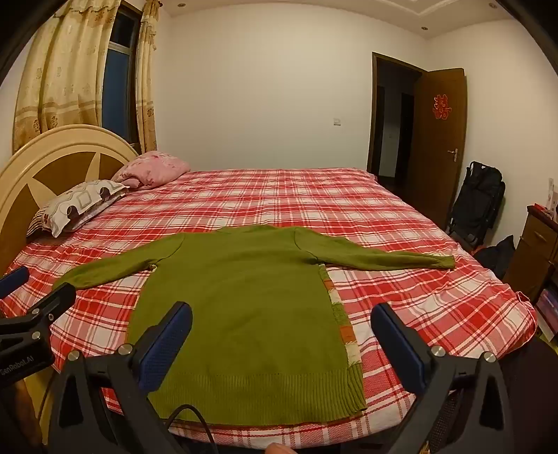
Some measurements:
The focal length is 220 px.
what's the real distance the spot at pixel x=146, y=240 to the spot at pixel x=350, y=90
253.1 cm

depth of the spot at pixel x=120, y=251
53.3 cm

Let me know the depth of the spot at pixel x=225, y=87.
188.5 cm

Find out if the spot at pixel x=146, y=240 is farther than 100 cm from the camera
nope

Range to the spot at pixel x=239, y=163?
227.6 cm

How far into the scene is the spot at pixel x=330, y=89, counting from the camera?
204.4 cm

